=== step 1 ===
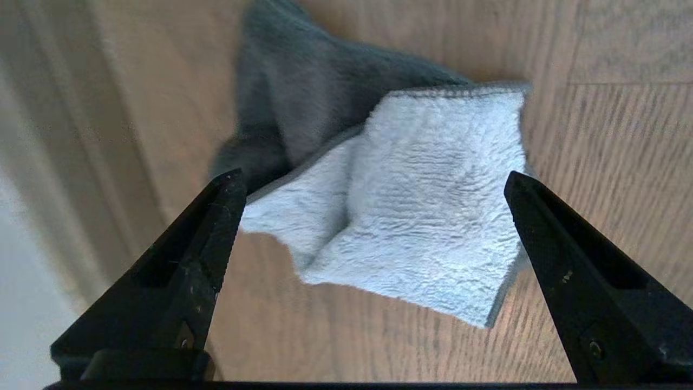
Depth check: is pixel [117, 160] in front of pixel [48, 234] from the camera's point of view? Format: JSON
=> {"result": false}
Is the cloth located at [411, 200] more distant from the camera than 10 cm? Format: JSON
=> {"result": true}
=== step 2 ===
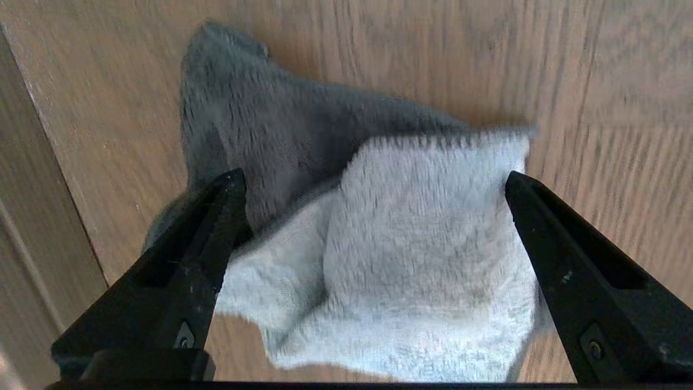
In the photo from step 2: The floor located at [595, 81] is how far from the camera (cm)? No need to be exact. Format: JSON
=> {"result_cm": 12}
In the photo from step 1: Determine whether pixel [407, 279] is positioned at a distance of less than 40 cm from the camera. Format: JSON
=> {"result": true}
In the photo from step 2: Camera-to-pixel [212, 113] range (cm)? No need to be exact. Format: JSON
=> {"result_cm": 13}
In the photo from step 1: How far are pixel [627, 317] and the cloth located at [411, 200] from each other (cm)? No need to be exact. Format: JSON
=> {"result_cm": 11}
